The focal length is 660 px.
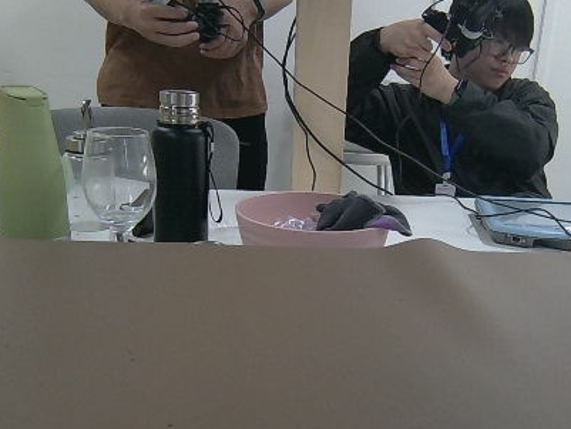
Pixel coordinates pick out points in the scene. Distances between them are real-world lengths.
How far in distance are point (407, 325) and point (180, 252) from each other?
24.2 cm

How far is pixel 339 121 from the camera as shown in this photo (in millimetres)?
1244

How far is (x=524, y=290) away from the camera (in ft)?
1.866

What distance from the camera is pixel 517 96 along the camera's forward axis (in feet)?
5.256

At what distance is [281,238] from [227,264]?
0.151 m

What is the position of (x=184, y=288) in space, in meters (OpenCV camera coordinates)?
(-0.082, 0.060, 0.542)

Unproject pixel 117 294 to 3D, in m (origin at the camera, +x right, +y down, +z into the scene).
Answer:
(-0.131, 0.063, 0.527)

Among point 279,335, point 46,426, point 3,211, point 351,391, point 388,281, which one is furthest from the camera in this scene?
point 3,211

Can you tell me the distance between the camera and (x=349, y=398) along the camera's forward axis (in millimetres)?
382

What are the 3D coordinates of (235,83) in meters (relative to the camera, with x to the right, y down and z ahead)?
(-0.116, -0.309, 1.618)

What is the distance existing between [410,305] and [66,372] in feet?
0.861

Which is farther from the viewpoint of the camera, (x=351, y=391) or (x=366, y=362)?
(x=366, y=362)

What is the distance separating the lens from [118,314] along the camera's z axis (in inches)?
19.34

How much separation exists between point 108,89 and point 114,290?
1172 mm

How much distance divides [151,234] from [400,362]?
665mm

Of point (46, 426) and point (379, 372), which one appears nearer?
point (46, 426)

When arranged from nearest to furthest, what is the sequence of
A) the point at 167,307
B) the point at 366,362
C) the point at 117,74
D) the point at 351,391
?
the point at 351,391 → the point at 366,362 → the point at 167,307 → the point at 117,74

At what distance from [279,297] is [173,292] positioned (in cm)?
8.5

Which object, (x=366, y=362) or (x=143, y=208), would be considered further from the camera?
(x=143, y=208)

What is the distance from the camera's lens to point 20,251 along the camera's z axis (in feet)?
2.025

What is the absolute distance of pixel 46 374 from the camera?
1.321 ft

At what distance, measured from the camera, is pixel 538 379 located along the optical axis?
411 millimetres

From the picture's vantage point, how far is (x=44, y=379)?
39.7cm
